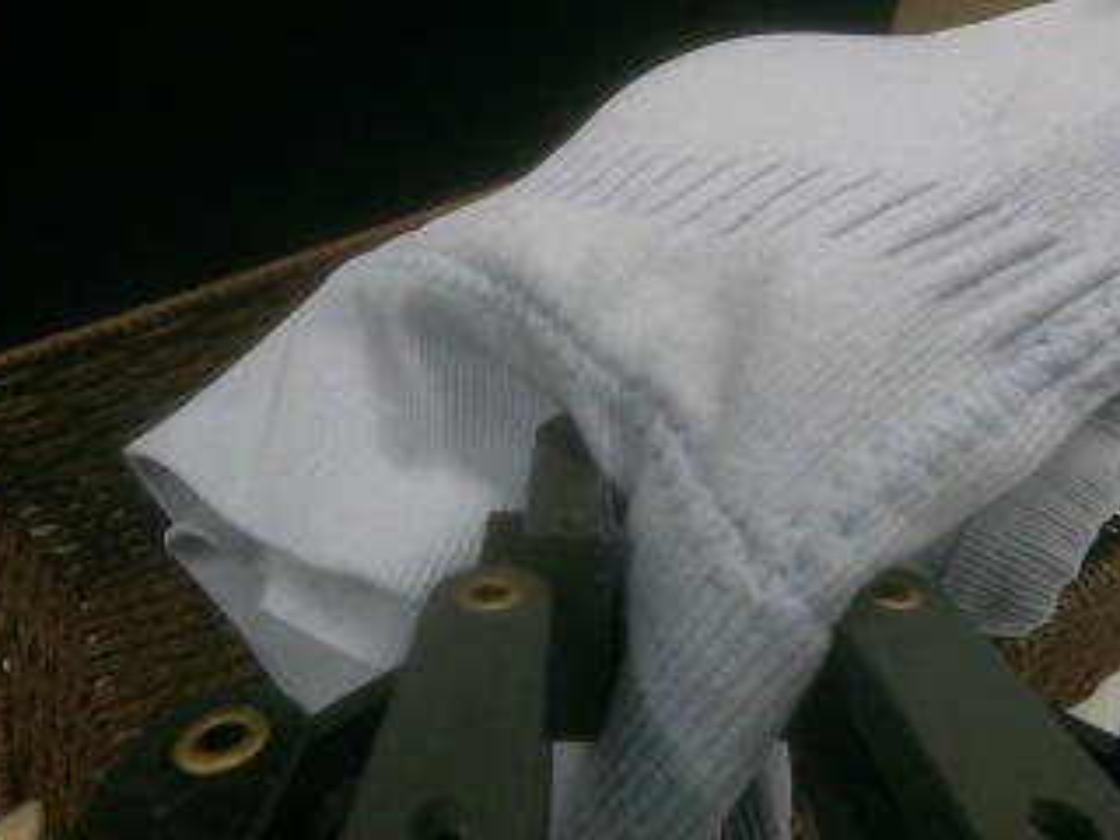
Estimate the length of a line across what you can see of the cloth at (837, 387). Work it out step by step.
True size ≈ 10.6 cm
Endpoints: (605, 110), (1037, 625)
Size in pixels = √((1037 - 605)² + (625 - 110)²) = 672 px
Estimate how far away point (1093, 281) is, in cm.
8.0
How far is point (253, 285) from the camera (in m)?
0.293
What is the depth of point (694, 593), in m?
0.072
